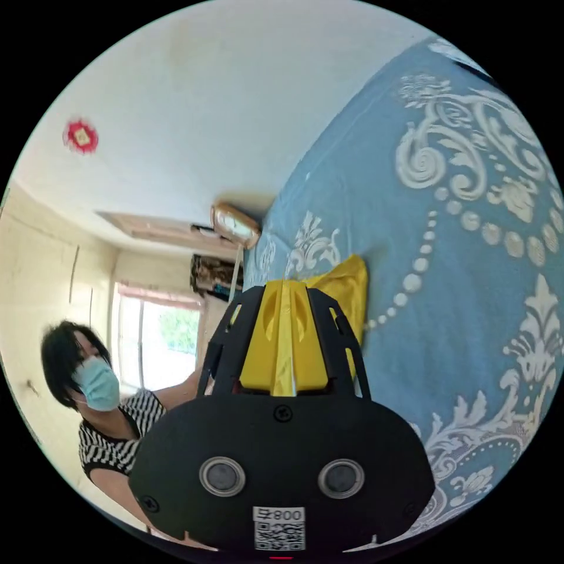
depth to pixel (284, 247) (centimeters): 60.8
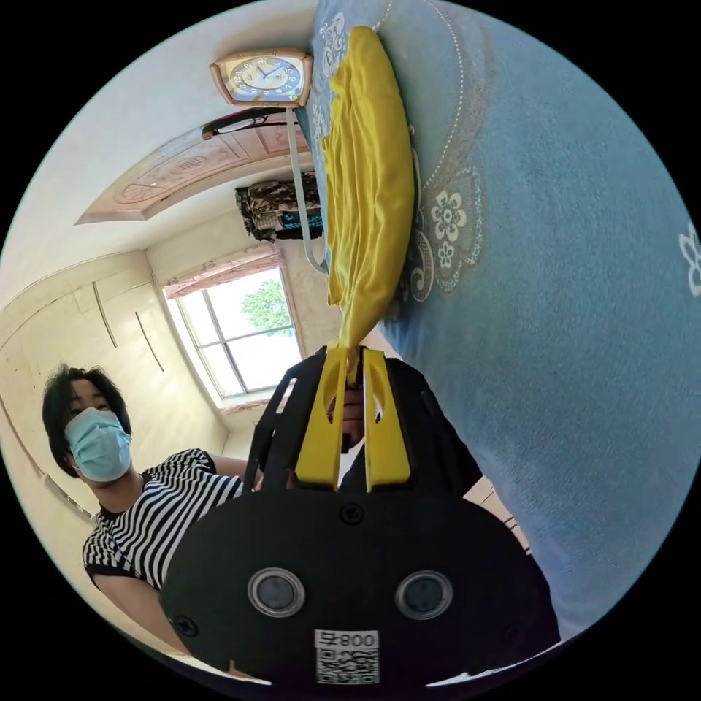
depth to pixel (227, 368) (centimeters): 416.9
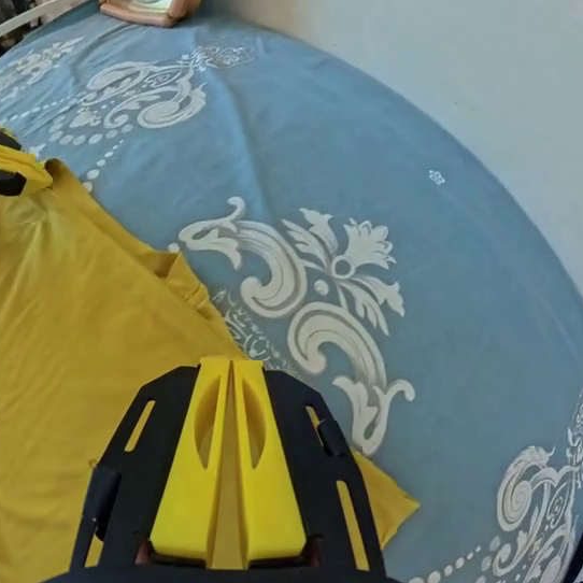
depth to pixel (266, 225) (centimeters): 32.3
